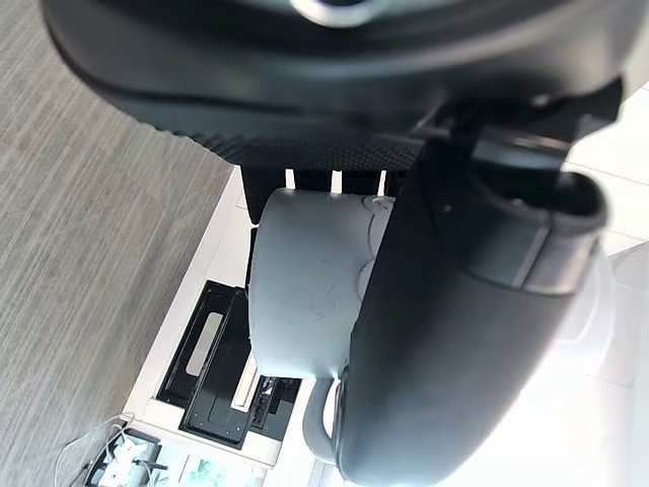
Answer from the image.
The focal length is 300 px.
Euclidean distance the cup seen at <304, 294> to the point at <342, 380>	2.6 cm
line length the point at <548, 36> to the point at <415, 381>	5.7 cm
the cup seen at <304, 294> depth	8.8 cm
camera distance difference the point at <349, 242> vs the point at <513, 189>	4.6 cm
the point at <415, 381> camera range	5.9 cm
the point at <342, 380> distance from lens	8.5 cm
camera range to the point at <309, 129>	5.3 cm
